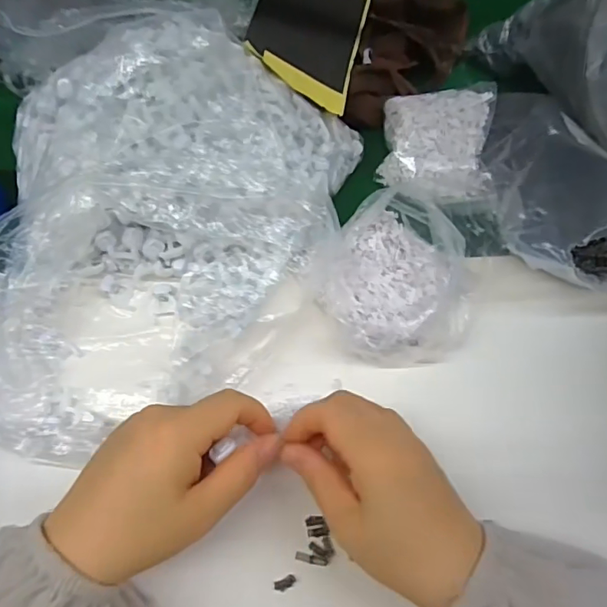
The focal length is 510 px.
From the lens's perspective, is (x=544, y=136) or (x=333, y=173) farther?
(x=333, y=173)

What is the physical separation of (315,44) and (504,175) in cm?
19.9

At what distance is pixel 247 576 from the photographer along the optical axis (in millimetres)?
311

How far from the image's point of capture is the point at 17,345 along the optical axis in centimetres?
34.3

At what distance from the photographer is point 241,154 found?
13.84 inches

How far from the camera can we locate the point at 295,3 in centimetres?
44.3

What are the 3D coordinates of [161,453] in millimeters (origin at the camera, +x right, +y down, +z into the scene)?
(-70, 74, 249)

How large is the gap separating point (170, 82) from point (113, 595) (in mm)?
338

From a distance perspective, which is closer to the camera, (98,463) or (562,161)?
(98,463)

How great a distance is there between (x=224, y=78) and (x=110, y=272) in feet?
0.564

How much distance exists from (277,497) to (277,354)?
0.095 m

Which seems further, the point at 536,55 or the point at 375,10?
the point at 375,10

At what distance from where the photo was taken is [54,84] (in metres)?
0.376

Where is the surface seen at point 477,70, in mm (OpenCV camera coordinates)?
(180, -242, 525)

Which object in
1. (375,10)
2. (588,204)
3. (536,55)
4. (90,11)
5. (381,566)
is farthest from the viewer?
(375,10)

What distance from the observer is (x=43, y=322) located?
1.167 ft

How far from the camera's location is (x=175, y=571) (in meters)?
0.297

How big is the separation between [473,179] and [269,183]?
169mm

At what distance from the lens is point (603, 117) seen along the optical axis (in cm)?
37.1

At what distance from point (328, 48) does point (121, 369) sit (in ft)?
1.066

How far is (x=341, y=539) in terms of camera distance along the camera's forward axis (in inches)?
10.58

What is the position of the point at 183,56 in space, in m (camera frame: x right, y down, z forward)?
(-0.094, -0.192, 0.380)

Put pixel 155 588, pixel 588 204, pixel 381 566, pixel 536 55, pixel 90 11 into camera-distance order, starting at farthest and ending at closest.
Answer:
pixel 536 55, pixel 90 11, pixel 588 204, pixel 155 588, pixel 381 566
